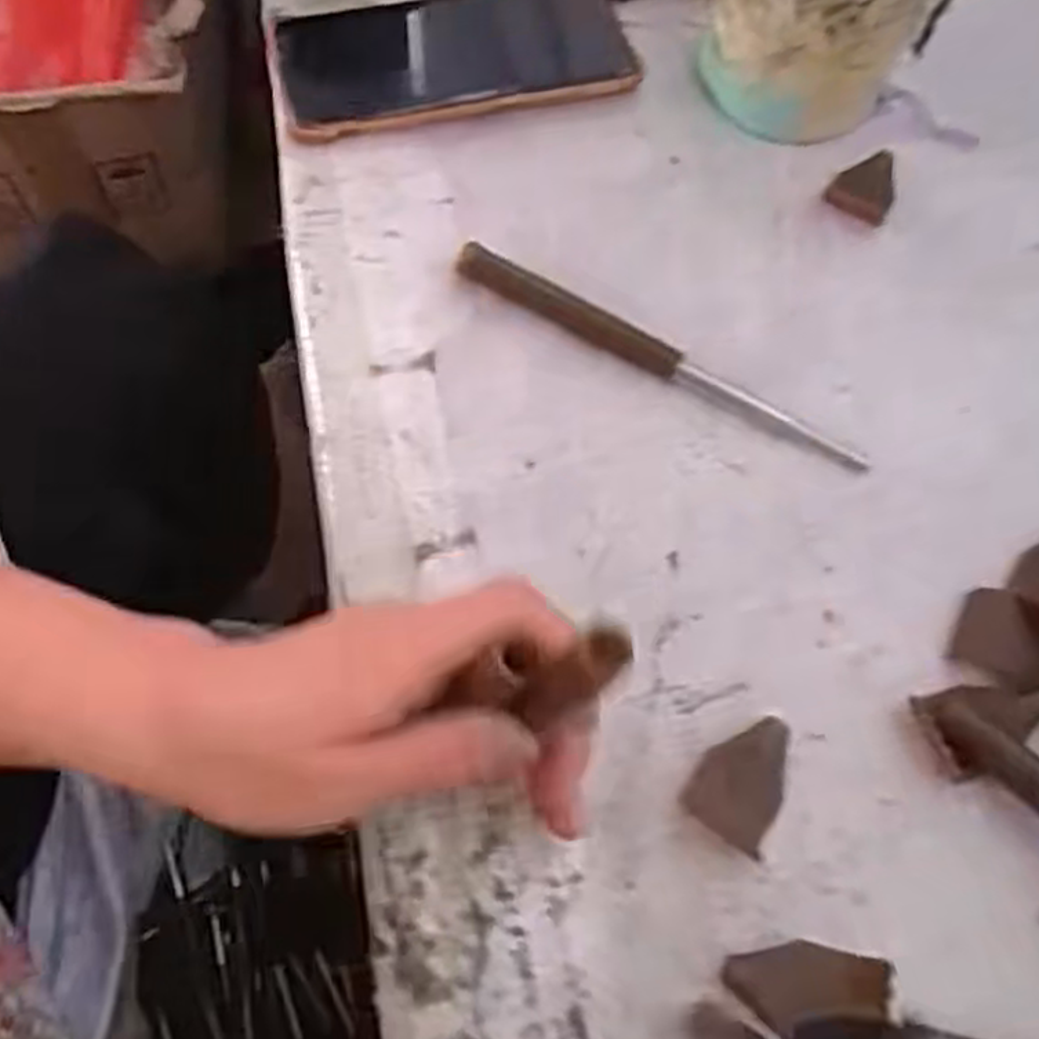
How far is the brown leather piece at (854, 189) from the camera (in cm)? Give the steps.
Edge pixels: (874, 153), (874, 228)
Real size across the line of sight: about 3.2 cm
Apparent size = 228 - 153 = 75 px
Focal length: about 990 px
Distance = focal length * real size / apparent size = 990 * 3.2 / 75 = 42.2 cm
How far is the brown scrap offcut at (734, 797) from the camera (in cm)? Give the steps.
Edge pixels: (776, 716), (716, 837)
Real size across the line of sight: about 4.3 cm
Apparent size = sqrt((776 - 716)^2 + (837 - 716)^2) = 135 px
Distance = focal length * real size / apparent size = 990 * 4.3 / 135 = 31.5 cm
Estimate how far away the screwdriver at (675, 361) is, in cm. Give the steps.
Edge pixels: (458, 254), (868, 470)
Real size across the line of sight: about 18.1 cm
Apparent size = sqrt((868 - 458)^2 + (470 - 254)^2) = 463 px
Distance = focal length * real size / apparent size = 990 * 18.1 / 463 = 38.7 cm
